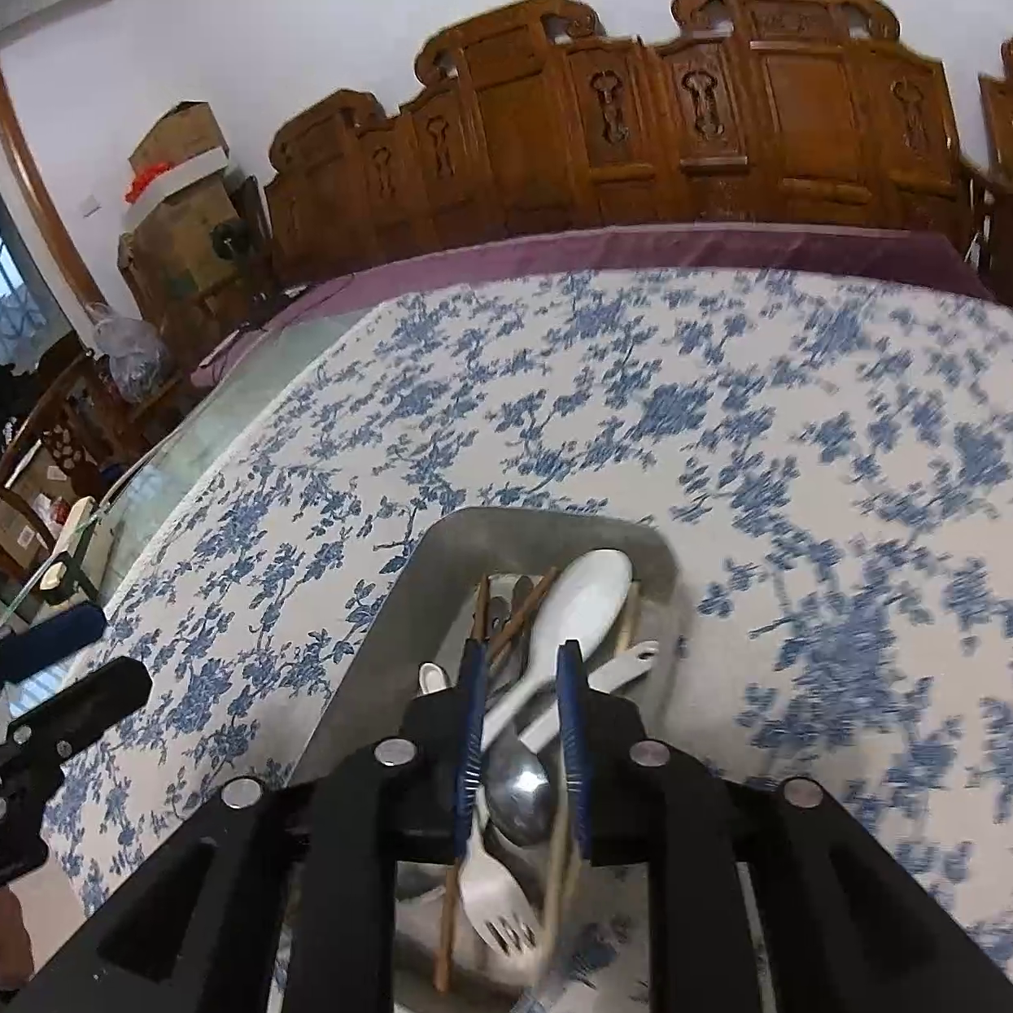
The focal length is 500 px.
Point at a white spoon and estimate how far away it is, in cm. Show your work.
Location: (580, 608)
Opposite edges: (508, 723), (616, 551)
Apparent span = √((616 - 508)² + (723 - 551)²) = 203 px
Real span ≈ 9.0 cm
Distance from the camera = focal length · real span / apparent span = 500 · 9.0 / 203 = 22.2 cm
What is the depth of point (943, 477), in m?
0.23
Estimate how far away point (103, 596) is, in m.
0.43
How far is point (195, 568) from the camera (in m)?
0.38
